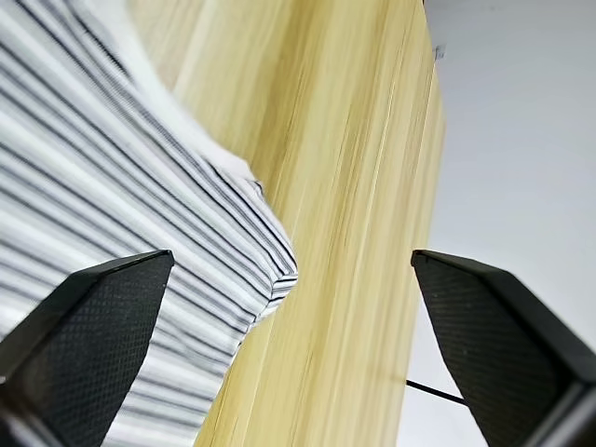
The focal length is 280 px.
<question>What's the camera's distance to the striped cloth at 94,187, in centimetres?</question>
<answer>approximately 15.5 centimetres</answer>
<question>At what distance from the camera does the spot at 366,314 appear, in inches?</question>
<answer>approximately 18.4 inches</answer>
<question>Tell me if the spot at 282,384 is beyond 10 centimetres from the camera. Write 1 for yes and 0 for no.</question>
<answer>1</answer>
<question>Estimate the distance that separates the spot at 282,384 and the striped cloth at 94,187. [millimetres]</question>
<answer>approximately 250 millimetres</answer>
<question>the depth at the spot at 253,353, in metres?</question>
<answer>approximately 0.260 metres</answer>
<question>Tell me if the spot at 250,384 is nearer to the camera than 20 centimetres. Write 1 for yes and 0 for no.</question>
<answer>0</answer>
